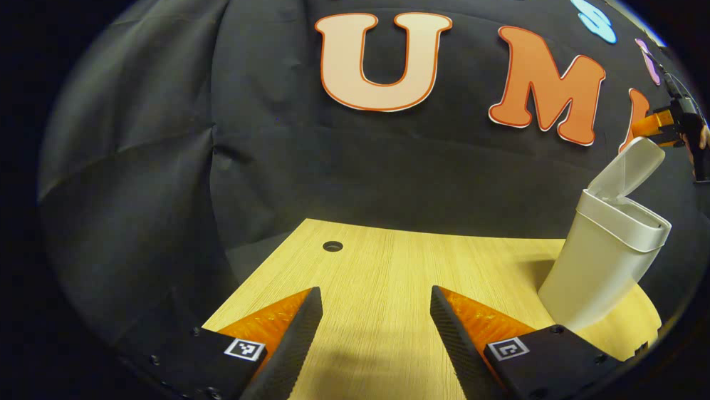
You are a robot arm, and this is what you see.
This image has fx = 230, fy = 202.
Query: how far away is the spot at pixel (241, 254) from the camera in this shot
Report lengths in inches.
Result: About 24.6 in.
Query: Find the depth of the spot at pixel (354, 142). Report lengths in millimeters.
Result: About 567 mm.
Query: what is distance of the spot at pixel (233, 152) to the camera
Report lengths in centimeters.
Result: About 51.5 cm.
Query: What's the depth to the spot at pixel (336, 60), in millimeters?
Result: About 466 mm.
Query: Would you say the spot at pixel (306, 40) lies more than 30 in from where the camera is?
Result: No.
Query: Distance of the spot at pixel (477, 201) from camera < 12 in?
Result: No.
